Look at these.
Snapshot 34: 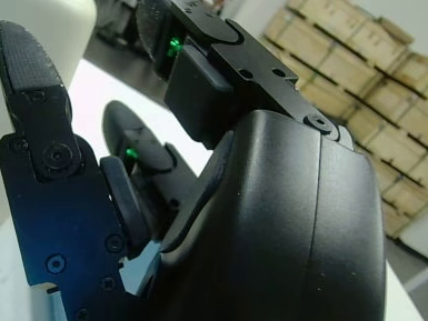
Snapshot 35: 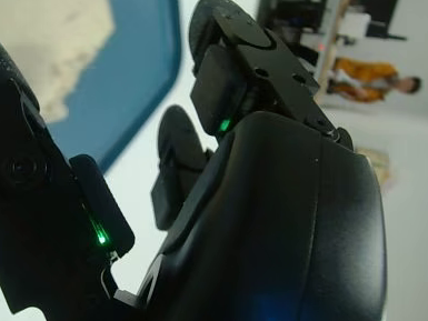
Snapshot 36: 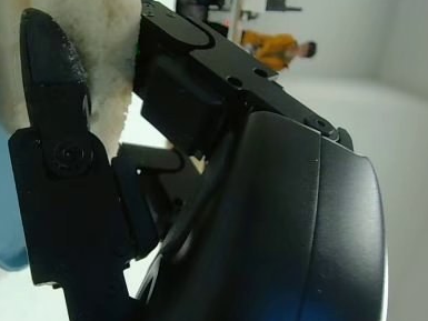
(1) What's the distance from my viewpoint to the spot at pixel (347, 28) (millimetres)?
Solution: That's 4404 millimetres.
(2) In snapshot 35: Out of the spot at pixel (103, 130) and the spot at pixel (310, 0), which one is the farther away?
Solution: The spot at pixel (310, 0) is the farther one.
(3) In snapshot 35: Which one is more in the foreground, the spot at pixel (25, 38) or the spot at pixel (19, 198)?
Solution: That's the spot at pixel (19, 198).
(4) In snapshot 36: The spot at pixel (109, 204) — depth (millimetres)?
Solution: The spot at pixel (109, 204) sits about 74 millimetres away.
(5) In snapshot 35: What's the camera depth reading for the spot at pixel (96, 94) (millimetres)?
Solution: Its depth is about 273 millimetres.
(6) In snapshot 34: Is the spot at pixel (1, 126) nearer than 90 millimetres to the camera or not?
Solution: no
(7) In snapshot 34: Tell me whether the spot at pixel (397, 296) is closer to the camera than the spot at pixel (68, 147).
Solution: no
